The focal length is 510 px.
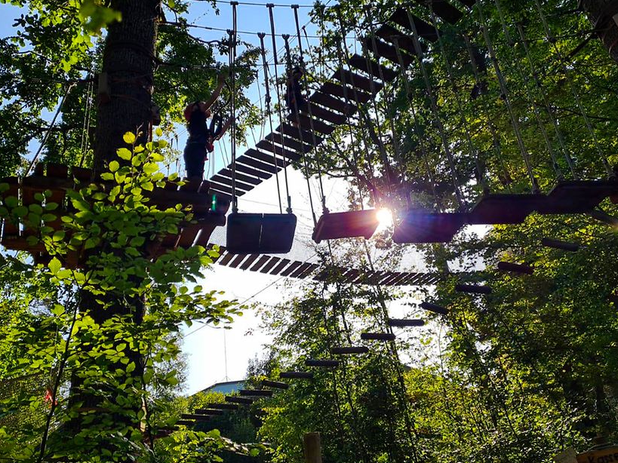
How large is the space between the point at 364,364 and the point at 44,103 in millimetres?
6291

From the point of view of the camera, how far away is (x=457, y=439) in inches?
250

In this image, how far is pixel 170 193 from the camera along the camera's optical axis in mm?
3268

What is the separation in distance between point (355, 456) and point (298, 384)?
4.60ft

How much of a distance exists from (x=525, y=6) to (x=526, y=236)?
3772 millimetres

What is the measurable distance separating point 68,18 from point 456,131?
7.39 m

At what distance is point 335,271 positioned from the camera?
7.91 m

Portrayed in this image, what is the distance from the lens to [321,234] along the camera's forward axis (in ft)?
12.8

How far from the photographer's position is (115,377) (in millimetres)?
1745

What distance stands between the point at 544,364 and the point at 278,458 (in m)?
4.50

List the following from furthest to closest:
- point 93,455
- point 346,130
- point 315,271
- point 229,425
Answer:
point 229,425 > point 346,130 > point 315,271 > point 93,455

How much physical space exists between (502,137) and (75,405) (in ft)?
28.7

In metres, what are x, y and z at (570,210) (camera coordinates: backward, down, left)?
(-3.64, -0.15, -1.83)

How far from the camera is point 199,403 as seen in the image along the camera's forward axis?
1337cm

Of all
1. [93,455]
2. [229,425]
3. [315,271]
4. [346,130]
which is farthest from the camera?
[229,425]

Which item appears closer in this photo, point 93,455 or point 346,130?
point 93,455

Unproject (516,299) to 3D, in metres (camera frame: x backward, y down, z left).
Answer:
(-9.50, 1.26, -3.83)

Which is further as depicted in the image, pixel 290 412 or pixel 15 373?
pixel 290 412

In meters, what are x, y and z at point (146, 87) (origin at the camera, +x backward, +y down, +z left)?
(-3.72, -1.04, 1.18)

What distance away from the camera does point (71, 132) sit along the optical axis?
8.05 meters

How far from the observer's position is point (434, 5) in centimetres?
549

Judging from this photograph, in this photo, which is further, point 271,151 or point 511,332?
point 511,332

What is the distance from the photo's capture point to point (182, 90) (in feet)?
25.2
